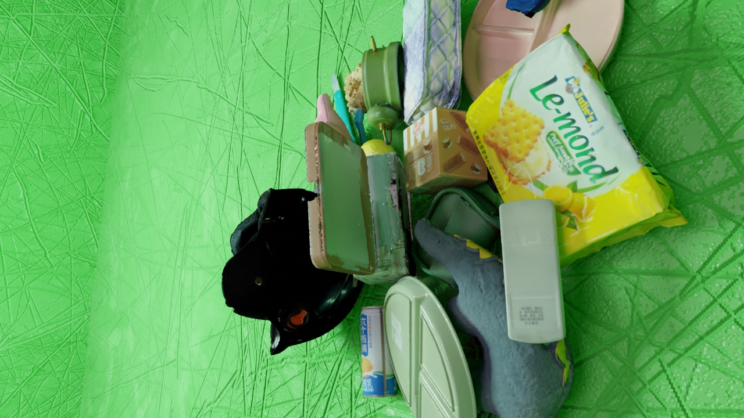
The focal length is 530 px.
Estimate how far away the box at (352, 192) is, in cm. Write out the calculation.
Endpoints: (309, 125), (412, 273)
Real size: about 24.4 cm
Size in pixels = sqrt((412 - 309)^2 + (273 - 125)^2) = 180 px
Distance = focal length * real size / size in pixels = 530 * 24.4 / 180 = 71.8 cm
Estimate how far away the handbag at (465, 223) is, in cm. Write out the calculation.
Endpoints: (478, 192), (436, 278)
Real size: about 12.8 cm
Size in pixels = sqrt((478 - 436)^2 + (278 - 192)^2) = 96 px
Distance = focal length * real size / size in pixels = 530 * 12.8 / 96 = 70.7 cm
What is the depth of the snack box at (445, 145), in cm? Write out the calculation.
Endpoints: (435, 107), (435, 192)
Real size: about 11.7 cm
Size in pixels = 192 - 107 = 85 px
Distance = focal length * real size / size in pixels = 530 * 11.7 / 85 = 73.0 cm
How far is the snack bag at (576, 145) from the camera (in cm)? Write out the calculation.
Endpoints: (525, 55), (637, 236)
Real size: about 23.8 cm
Size in pixels = sqrt((637 - 525)^2 + (236 - 55)^2) = 213 px
Distance = focal length * real size / size in pixels = 530 * 23.8 / 213 = 59.2 cm
